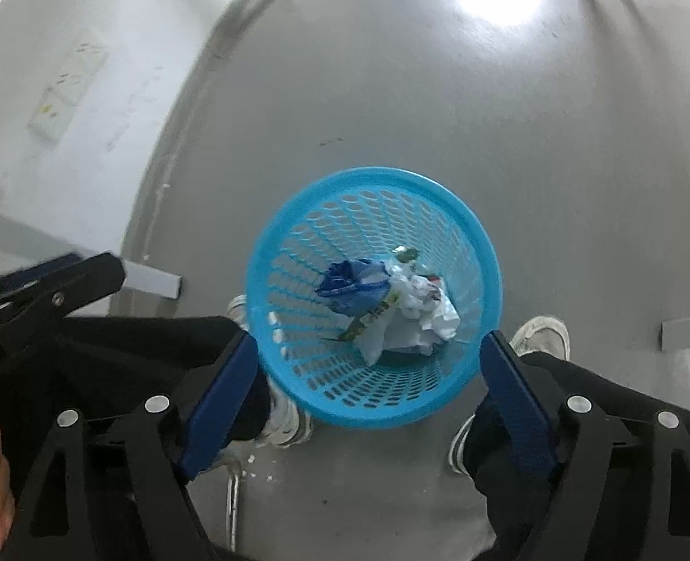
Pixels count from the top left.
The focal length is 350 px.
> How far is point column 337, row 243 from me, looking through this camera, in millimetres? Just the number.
485
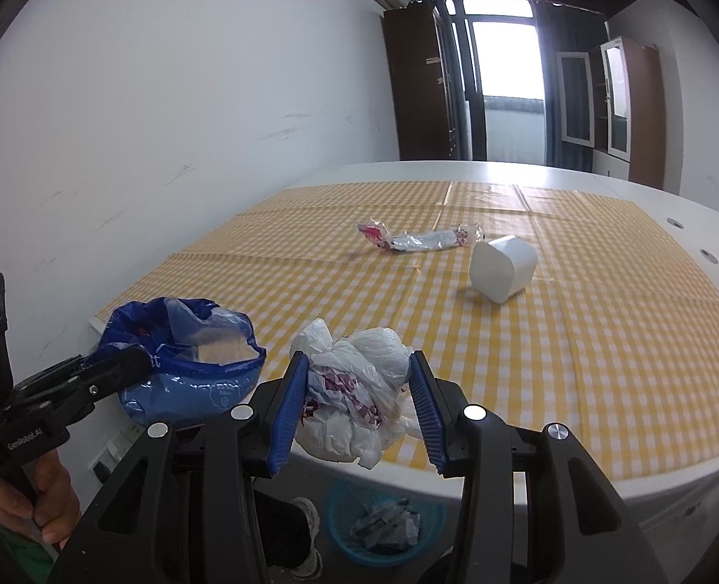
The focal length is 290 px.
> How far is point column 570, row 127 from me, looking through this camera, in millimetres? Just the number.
2118
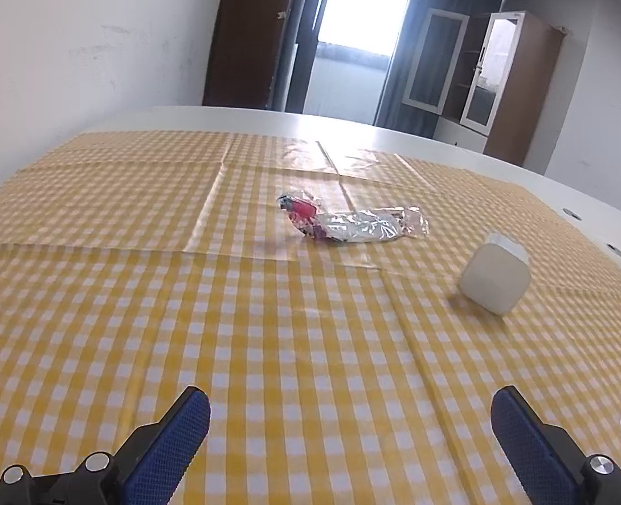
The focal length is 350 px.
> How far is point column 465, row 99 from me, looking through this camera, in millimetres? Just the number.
2648
